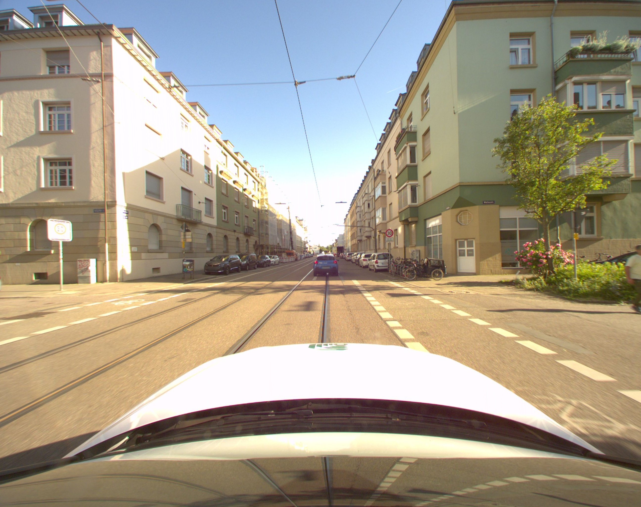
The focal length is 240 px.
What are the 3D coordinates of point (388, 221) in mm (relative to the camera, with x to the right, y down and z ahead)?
(7995, -3760, 30081)

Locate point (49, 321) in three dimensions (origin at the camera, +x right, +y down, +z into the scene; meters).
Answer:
(-6.87, 1.71, 5.97)

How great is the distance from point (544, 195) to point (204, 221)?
25418mm

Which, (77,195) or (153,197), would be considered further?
(153,197)

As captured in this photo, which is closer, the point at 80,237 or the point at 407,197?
the point at 80,237

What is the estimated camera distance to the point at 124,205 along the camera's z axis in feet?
47.6

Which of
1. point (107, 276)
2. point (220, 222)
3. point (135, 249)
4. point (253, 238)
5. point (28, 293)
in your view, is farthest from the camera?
point (253, 238)

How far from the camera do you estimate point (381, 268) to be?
19.4m

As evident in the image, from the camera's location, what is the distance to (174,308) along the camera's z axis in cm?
714

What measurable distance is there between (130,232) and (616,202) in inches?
1129

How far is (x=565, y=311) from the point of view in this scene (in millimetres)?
5647

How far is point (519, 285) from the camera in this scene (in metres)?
9.74

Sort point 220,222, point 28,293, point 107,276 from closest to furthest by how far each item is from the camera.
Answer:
1. point 28,293
2. point 107,276
3. point 220,222

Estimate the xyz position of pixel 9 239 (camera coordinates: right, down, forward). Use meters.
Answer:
(-18.59, -0.72, 14.12)

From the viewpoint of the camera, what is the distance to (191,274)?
1843 centimetres

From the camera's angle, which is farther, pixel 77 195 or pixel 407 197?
pixel 407 197

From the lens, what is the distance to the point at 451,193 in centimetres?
1466

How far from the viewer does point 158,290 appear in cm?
1149

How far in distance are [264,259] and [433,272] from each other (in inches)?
905

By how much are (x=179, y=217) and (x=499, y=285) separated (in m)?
21.7

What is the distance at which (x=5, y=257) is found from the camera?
14.1 m

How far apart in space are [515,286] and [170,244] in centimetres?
2178

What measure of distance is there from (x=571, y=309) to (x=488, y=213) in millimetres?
9118
